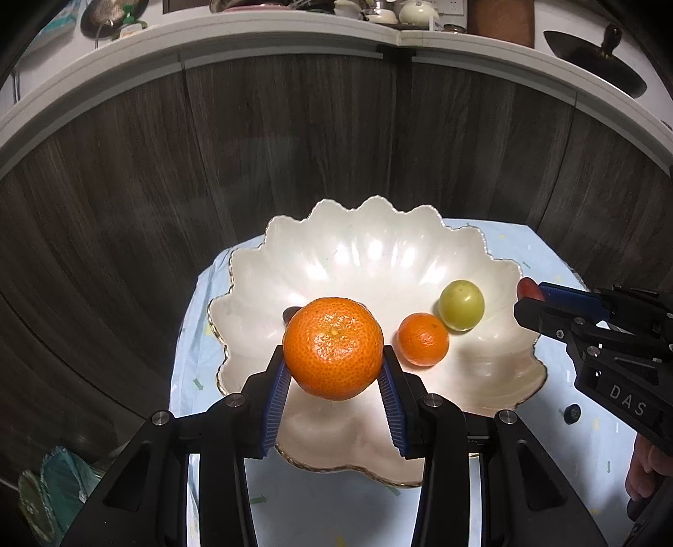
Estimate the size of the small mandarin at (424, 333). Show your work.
Actual size ≈ 4.5 cm
Edges: (414, 365), (431, 313)
Apparent size = √((431 - 414)² + (365 - 313)²) = 55 px
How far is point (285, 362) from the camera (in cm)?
10.3
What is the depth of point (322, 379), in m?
0.093
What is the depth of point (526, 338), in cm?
17.4
